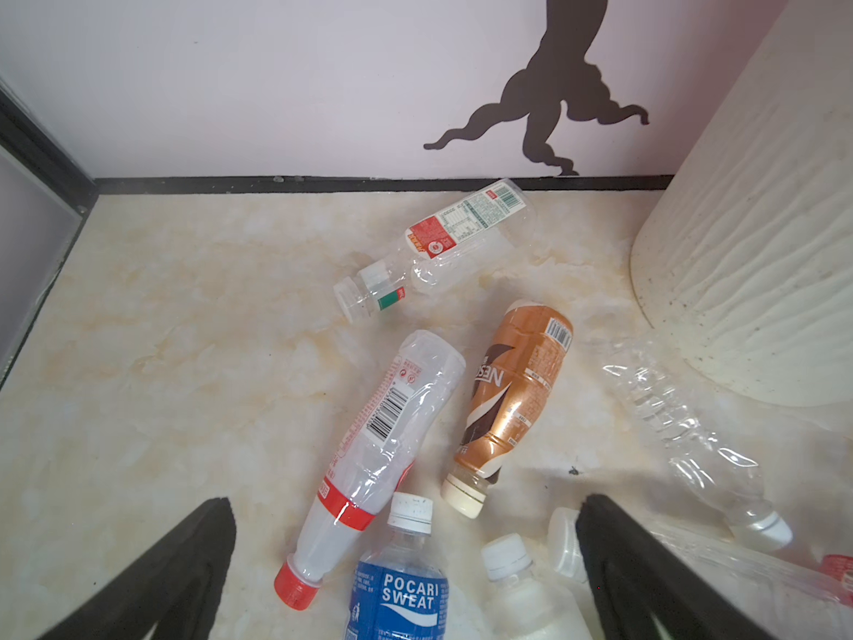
The lateral correction needed for the red-capped bottle @ (370, 453) is to the left.
To face the Pocari Sweat bottle @ (400, 601) head-on, the hand should translate 0.0 in to the right and 6.1 in down.
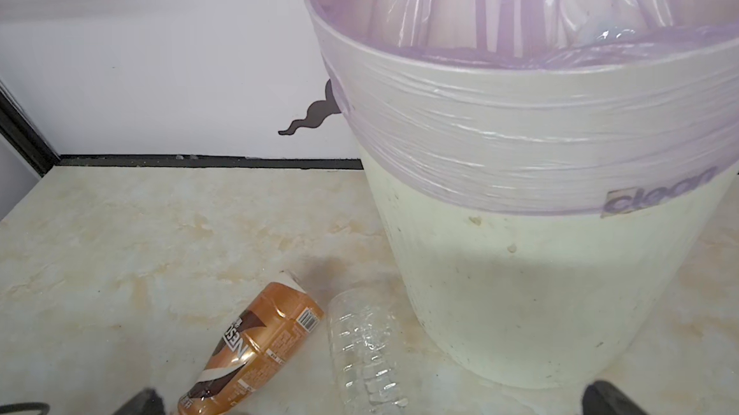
The lateral correction needed for the bin @ (540, 264) is to the right.
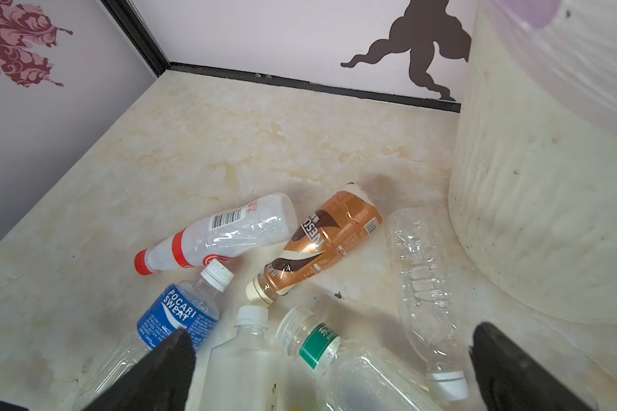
The lateral correction needed for the cream bin @ (578, 222) is to the right.
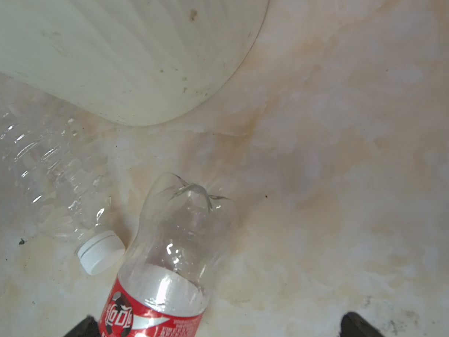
The lateral correction needed for the white cap @ (102, 253) is to the left.
